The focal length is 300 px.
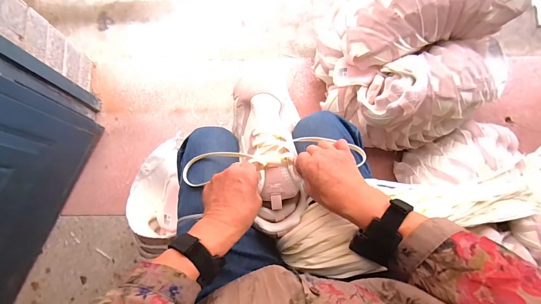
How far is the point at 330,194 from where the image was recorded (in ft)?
1.204

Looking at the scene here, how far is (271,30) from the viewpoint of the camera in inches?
40.12

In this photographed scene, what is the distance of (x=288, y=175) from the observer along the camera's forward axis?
17.63 inches

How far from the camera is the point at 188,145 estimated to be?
0.494 meters

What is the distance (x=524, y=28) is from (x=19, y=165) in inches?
61.50

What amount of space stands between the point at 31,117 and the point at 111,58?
0.427 meters

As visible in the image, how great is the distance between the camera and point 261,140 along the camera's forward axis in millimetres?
456

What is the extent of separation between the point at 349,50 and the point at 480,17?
0.295 m

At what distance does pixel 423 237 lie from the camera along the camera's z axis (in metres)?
0.297

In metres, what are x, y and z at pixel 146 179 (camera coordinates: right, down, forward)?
(-0.278, 0.061, 0.667)

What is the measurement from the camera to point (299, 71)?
0.968 metres

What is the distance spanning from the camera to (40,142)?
71.2 cm

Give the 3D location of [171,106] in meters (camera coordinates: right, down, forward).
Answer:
(-0.313, -0.143, 0.942)

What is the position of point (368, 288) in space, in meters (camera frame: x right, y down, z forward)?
(0.106, 0.147, 0.320)

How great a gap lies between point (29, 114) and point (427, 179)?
0.951 meters

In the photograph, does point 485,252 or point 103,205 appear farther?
point 103,205

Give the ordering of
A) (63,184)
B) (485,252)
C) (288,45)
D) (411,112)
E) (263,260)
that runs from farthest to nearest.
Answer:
1. (288,45)
2. (63,184)
3. (411,112)
4. (263,260)
5. (485,252)

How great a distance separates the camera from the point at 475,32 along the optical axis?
27.70 inches

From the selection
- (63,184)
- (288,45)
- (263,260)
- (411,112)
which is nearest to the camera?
(263,260)

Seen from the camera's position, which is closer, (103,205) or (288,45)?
(103,205)

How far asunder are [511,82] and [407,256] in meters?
0.992

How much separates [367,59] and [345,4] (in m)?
0.260

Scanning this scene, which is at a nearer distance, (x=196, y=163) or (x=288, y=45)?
(x=196, y=163)
